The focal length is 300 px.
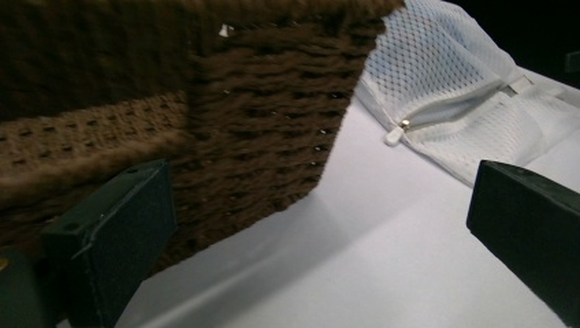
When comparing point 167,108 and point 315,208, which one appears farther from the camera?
point 167,108

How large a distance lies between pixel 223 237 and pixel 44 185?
3.54 inches

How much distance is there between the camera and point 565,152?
289 mm

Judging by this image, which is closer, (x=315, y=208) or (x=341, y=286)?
(x=341, y=286)

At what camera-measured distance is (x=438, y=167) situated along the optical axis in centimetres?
24.1

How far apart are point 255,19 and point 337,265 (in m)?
0.13

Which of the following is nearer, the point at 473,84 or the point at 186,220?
the point at 186,220

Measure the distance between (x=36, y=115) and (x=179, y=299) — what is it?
0.10m

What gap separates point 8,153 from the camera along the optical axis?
0.577 ft

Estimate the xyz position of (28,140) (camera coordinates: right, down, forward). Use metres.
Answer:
(-0.165, -0.015, 0.186)

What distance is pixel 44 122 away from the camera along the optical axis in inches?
7.82

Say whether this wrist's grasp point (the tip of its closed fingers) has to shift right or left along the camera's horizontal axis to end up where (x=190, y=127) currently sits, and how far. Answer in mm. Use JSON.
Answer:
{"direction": "left", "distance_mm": 44}

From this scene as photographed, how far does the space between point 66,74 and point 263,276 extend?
0.12 m

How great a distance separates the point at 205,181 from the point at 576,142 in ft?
1.24

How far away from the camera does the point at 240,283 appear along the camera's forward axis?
14.7 centimetres

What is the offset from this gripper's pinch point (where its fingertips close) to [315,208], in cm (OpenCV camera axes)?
(0.6, 2.1, 7.6)

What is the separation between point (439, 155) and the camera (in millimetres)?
249

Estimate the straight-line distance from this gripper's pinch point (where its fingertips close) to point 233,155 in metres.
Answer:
0.04

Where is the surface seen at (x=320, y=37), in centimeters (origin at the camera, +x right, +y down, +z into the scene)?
(1.1, -4.7, 11.1)

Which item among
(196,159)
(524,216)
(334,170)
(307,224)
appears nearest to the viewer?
(524,216)

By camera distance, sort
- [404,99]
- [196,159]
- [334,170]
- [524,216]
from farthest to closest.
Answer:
[404,99], [334,170], [196,159], [524,216]

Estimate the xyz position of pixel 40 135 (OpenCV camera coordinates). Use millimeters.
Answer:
(-161, -18, 190)

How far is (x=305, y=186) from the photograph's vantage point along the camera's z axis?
0.600ft

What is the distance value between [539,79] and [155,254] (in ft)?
1.80

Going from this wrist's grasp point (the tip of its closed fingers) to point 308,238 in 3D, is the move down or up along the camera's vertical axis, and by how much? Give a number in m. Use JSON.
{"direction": "down", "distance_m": 0.036}

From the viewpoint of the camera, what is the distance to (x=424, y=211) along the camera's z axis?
0.667ft

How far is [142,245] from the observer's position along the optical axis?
0.07 m
